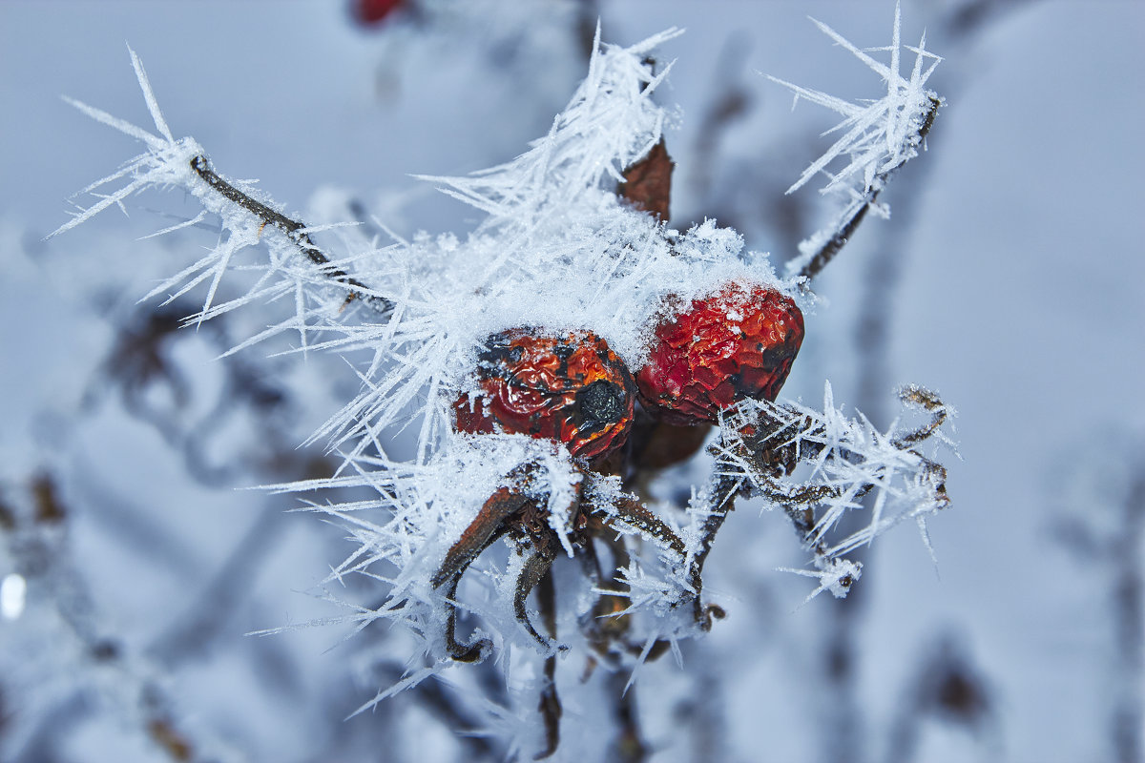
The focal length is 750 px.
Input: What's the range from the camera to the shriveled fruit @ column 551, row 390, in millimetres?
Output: I'd estimate 60 mm.
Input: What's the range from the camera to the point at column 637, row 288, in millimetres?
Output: I'd estimate 67 mm.
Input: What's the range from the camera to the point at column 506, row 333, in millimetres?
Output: I'd estimate 64 mm.
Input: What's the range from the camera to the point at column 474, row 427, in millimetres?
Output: I'd estimate 63 mm.
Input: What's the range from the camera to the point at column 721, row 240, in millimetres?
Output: I'd estimate 66 mm.
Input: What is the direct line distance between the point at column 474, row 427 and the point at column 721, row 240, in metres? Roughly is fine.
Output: It comes to 0.03 m.
